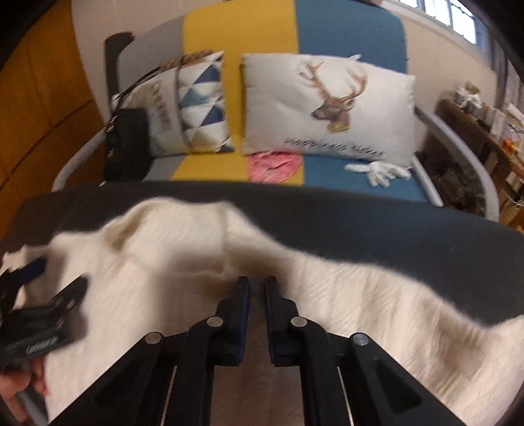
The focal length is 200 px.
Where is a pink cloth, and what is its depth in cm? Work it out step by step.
Position in the image: (266, 167)
Endpoints: (247, 167), (298, 167)
Apparent size = 298 - 247 = 51 px
Actual size ~ 13.7 cm
Distance from the camera = focal length * actual size / apparent size = 200 * 13.7 / 51 = 53.7 cm
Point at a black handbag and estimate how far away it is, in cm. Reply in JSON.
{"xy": [128, 154], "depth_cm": 47.5}
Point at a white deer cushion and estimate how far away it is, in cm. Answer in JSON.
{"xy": [326, 105], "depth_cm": 40.7}
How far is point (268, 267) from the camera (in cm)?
12.1
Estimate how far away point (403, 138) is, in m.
0.411
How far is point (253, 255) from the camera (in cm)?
12.6
